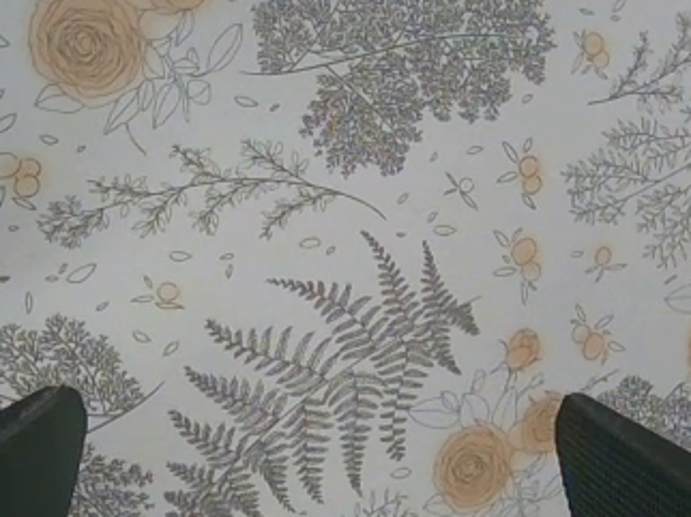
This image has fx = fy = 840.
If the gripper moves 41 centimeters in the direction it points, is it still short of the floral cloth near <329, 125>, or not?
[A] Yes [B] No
B
